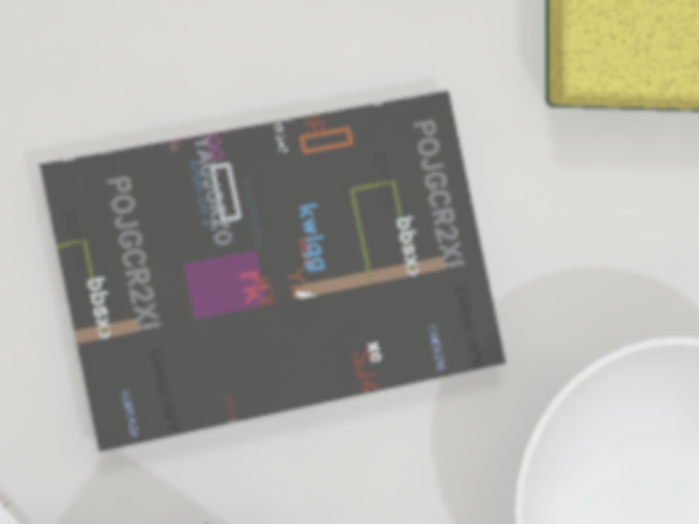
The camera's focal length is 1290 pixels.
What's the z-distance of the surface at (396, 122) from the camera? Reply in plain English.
Approximately 616 mm.
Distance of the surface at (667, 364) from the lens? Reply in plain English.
Somewhere near 608 mm.
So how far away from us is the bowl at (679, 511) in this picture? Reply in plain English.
Around 629 mm.
